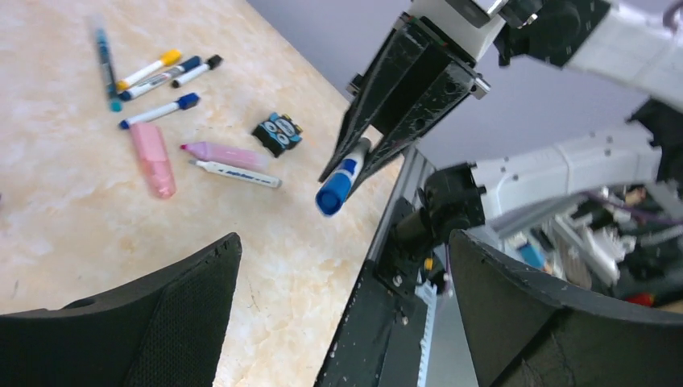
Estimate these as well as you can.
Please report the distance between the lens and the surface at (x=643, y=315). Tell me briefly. The depth of the surface at (x=643, y=315) is 5.7 cm.
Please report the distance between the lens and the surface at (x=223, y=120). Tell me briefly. The depth of the surface at (x=223, y=120) is 44.5 cm.
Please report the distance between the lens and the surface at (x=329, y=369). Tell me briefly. The depth of the surface at (x=329, y=369) is 34.3 cm.
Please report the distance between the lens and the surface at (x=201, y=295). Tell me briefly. The depth of the surface at (x=201, y=295) is 10.5 cm.
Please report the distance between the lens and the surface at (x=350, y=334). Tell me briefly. The depth of the surface at (x=350, y=334) is 38.5 cm.
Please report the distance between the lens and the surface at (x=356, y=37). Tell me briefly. The depth of the surface at (x=356, y=37) is 70.3 cm.
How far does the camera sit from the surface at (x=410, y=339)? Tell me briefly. The distance from the camera to the surface at (x=410, y=339) is 43.7 cm.
